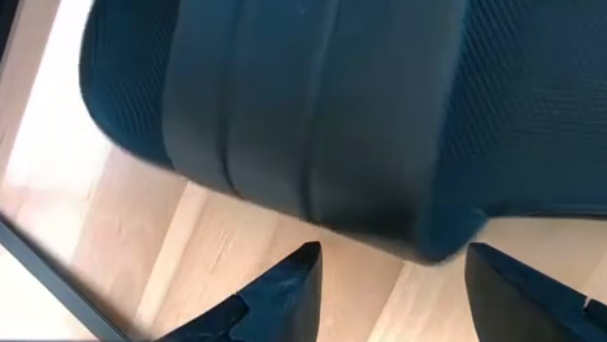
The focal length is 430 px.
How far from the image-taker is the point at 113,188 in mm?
194

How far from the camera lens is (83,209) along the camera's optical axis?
202mm

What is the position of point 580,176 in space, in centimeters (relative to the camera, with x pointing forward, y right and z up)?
(9.1, 6.4, -0.1)

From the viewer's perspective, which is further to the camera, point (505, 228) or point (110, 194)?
point (110, 194)

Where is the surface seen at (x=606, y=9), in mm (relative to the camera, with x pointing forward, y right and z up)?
(91, 69, 37)

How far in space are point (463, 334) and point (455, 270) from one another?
0.044 m

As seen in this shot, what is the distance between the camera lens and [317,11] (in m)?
0.111

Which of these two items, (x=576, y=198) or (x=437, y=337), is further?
(x=437, y=337)

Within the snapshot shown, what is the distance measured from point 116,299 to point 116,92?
97mm

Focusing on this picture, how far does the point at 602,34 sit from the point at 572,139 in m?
0.025

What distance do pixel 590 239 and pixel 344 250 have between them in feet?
0.245

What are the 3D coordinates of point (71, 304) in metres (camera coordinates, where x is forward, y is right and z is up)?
(0.199, -0.105, -0.061)

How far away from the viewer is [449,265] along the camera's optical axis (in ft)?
0.417

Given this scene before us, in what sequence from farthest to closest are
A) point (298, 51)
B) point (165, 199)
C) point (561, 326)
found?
point (165, 199) > point (298, 51) > point (561, 326)

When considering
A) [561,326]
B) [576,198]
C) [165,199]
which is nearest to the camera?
[561,326]

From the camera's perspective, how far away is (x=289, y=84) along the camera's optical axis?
11.3 centimetres

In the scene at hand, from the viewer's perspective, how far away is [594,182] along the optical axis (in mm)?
91

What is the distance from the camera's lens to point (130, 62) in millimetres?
138

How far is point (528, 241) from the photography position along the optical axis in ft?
0.375

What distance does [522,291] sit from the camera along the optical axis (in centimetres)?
7.1

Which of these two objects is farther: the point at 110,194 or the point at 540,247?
the point at 110,194

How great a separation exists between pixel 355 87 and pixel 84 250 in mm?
156
